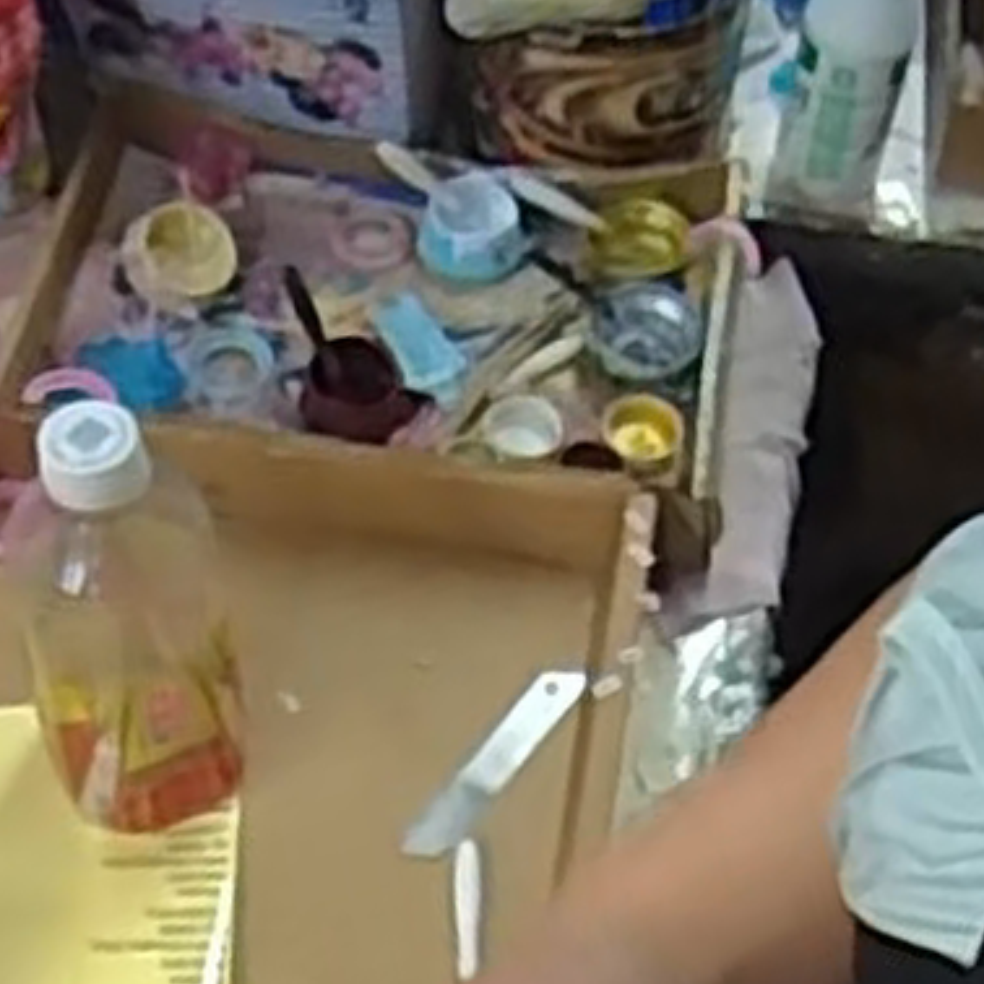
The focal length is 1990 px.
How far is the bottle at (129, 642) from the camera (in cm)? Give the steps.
Opposite edges: (90, 397), (153, 836)
Actual size ≈ 14.6 cm
Size in pixels = √((153 - 90)² + (836 - 397)²) = 443 px
Depth = focal length · actual size / size in pixels = 1990 · 14.6 / 443 = 65.6 cm
